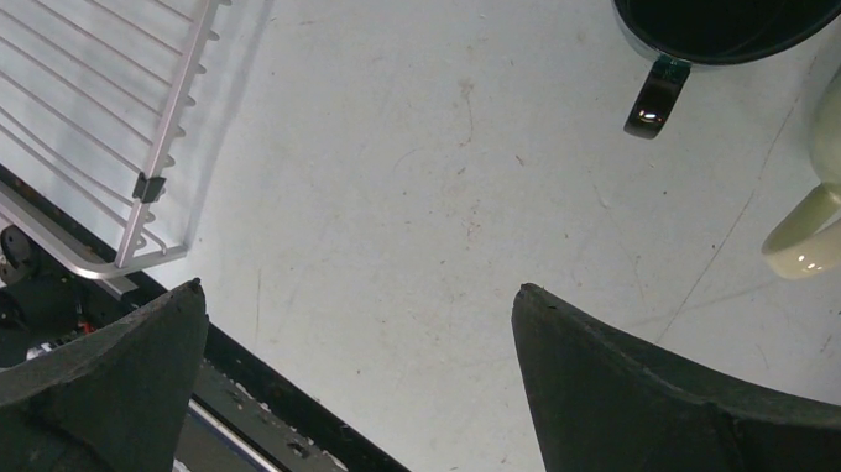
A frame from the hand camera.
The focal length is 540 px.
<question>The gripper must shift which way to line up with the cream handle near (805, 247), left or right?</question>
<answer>Right, judging by the image.</answer>
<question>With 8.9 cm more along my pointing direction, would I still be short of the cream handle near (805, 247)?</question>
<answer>No.</answer>
